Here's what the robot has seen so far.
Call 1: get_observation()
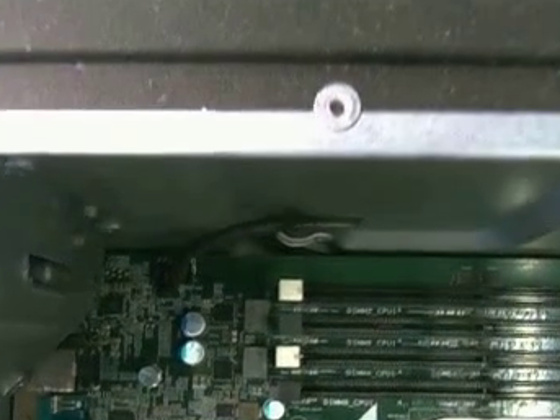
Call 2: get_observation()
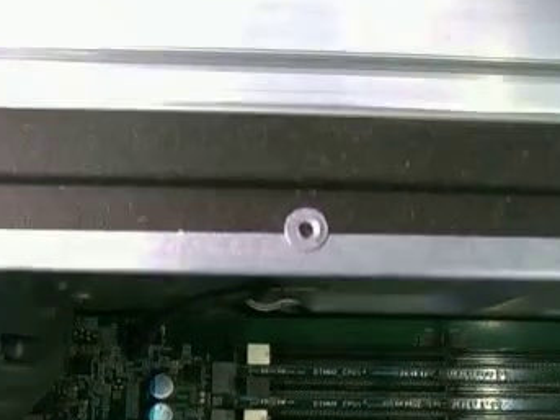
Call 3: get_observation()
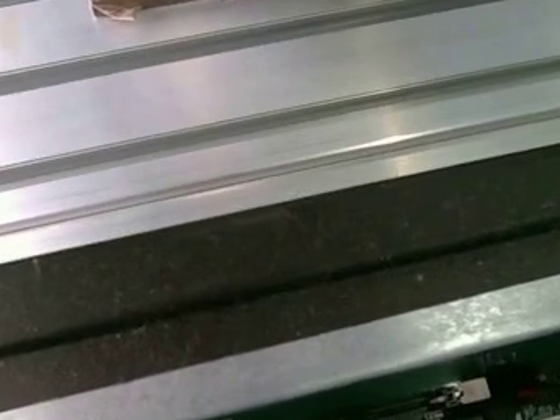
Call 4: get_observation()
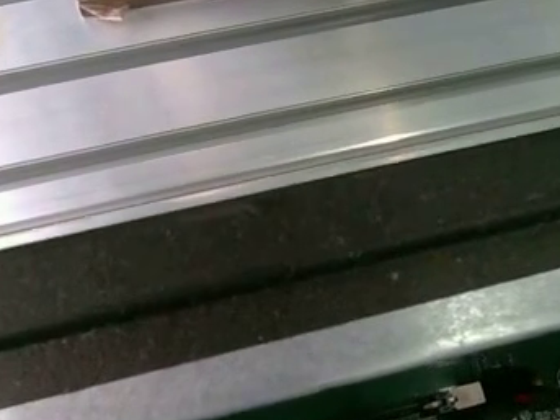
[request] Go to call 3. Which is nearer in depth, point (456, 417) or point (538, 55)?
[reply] point (456, 417)
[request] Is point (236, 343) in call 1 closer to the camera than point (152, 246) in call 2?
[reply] no
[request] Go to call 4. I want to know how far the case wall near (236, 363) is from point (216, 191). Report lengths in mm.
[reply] about 193 millimetres
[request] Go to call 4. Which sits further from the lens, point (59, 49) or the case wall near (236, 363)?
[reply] point (59, 49)
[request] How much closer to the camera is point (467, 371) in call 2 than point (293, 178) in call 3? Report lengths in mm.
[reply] 37 millimetres
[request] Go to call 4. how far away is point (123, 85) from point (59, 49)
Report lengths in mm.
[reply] about 30 millimetres
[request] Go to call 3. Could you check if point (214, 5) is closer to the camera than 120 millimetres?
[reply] no
